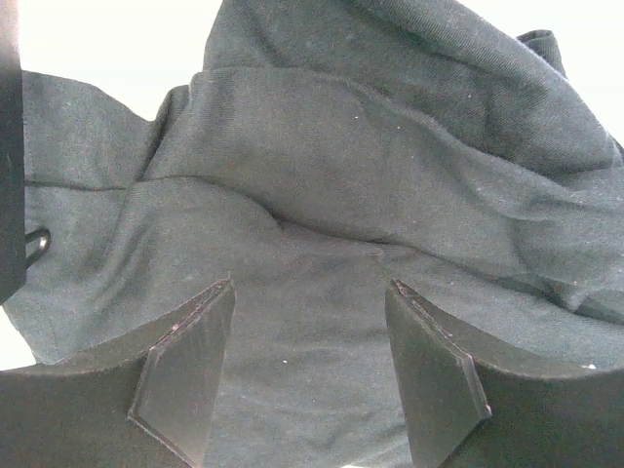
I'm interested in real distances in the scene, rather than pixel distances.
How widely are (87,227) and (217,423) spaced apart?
143 mm

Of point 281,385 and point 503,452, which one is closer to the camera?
point 503,452

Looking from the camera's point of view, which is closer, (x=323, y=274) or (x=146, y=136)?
(x=146, y=136)

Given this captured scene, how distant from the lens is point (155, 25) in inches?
5.94

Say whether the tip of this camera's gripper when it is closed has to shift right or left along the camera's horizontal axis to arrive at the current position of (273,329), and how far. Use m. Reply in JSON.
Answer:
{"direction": "left", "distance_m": 0.020}

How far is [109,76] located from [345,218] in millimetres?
119

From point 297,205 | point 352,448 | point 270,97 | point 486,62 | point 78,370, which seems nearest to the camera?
point 78,370

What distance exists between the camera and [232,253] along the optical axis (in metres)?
0.19

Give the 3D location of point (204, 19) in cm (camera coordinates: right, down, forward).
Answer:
(-4.3, -8.6, 14.9)

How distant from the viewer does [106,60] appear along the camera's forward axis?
0.16 meters

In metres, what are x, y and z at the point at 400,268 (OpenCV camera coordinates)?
(0.042, 0.014, 0.182)

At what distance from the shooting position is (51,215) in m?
0.19

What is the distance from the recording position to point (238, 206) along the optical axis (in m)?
0.17

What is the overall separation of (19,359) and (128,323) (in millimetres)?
96

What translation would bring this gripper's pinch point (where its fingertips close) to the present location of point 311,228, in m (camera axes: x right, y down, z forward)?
(0.001, -0.024, 0.034)

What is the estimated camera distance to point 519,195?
147 mm

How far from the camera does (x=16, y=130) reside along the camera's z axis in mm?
147

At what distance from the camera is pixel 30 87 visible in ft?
0.52

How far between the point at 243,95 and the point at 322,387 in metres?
0.17

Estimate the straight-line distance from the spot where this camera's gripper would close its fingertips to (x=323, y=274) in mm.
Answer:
45

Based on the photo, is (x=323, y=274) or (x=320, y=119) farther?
(x=323, y=274)

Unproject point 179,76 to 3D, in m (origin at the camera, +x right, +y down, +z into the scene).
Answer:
(-0.056, -0.068, 0.160)

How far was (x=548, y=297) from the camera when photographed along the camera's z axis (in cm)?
17.7

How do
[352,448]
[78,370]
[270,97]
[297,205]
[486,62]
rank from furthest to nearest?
[352,448] → [297,205] → [270,97] → [486,62] → [78,370]

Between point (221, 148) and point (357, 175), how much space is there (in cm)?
6.0

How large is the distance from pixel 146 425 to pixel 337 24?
0.477ft

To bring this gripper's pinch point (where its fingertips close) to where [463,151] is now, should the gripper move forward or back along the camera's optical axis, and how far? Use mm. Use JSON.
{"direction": "back", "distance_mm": 22}
